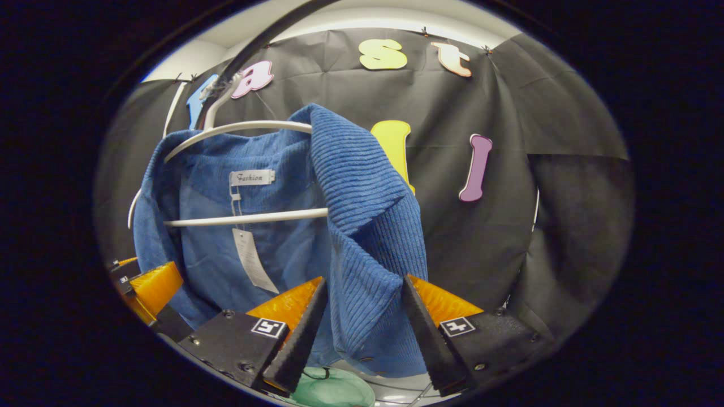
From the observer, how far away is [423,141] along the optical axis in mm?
556

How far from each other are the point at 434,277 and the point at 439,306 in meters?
0.763

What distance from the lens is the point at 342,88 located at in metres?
0.496

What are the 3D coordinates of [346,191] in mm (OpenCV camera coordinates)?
(-10, -11, 105)

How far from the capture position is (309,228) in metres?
0.162

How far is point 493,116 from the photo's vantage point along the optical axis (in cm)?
54.6

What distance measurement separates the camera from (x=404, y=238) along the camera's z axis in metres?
0.127

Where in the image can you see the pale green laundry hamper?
[331,390]

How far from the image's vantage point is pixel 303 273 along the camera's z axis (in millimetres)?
166

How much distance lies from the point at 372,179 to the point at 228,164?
0.140 meters

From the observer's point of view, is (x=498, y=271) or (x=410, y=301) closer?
(x=410, y=301)

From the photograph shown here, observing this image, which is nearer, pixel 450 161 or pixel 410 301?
pixel 410 301

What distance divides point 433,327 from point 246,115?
764 mm

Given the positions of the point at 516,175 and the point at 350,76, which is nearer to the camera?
the point at 350,76

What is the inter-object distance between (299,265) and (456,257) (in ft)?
2.380

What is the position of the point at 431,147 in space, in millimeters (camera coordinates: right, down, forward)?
(236, -235, 563)

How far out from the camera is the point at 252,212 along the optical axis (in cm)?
14.5

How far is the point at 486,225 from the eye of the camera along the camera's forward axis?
0.656 meters
